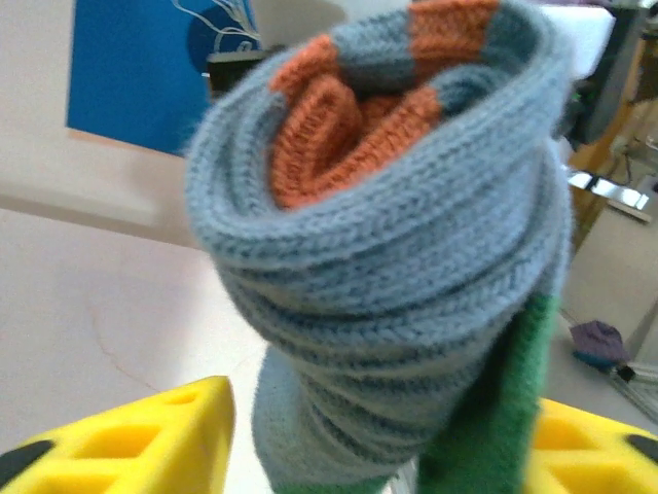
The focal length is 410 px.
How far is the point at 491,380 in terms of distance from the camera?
61 millimetres

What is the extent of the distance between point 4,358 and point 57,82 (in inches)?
17.09

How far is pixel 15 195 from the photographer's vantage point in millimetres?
654

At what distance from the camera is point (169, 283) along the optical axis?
0.556 meters

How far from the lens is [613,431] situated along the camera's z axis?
64 mm

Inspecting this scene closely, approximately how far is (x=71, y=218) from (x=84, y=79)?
0.223 m

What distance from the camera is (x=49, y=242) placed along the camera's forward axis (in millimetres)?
555

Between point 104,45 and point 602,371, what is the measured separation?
97.5 cm

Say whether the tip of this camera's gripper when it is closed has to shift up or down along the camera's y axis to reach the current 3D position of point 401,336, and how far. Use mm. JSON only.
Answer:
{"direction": "up", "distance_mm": 24}

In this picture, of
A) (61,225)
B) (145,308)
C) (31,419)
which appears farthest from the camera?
(61,225)

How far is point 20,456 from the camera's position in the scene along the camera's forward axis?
6.0 centimetres

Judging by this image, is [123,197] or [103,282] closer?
[103,282]

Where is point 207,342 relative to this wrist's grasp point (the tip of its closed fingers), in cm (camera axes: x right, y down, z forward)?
(-14.5, 7.7, 38.0)

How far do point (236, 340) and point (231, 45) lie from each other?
44.6 cm

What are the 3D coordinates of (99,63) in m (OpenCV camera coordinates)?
(-0.347, -0.275, 0.602)

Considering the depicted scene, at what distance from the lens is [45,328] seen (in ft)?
1.362

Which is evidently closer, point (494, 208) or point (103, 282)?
point (494, 208)

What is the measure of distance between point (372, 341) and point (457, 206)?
0.018 metres

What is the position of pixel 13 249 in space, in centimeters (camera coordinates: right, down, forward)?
(-40.8, 0.4, 51.6)

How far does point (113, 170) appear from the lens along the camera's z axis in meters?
0.665

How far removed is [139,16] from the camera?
1.928ft

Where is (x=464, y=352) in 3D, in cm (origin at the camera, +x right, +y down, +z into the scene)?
(1.8, 1.4, 5.3)

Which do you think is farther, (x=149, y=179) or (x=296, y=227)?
(x=149, y=179)

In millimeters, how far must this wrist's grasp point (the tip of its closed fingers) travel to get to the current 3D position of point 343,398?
33

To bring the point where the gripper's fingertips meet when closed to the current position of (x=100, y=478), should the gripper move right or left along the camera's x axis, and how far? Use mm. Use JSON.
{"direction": "left", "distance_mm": 36}

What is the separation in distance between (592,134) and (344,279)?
457mm

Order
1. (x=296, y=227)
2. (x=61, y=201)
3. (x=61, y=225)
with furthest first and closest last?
1. (x=61, y=201)
2. (x=61, y=225)
3. (x=296, y=227)
